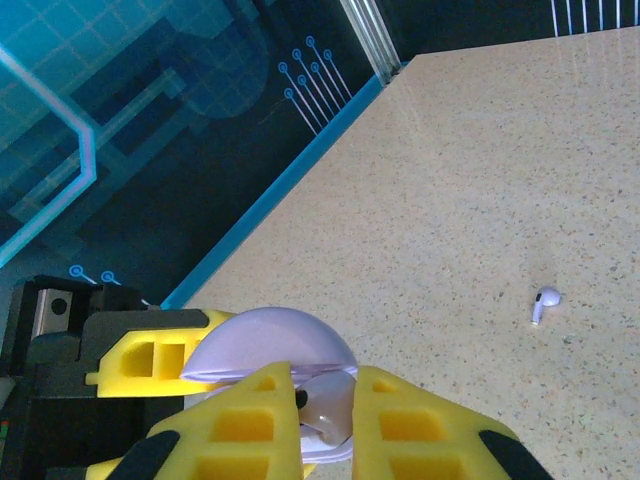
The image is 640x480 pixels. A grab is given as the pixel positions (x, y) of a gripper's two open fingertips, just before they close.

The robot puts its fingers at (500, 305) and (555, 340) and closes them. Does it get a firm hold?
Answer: No

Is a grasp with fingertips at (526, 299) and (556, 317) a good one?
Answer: Yes

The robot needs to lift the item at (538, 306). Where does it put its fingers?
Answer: [[526, 292], [561, 318]]

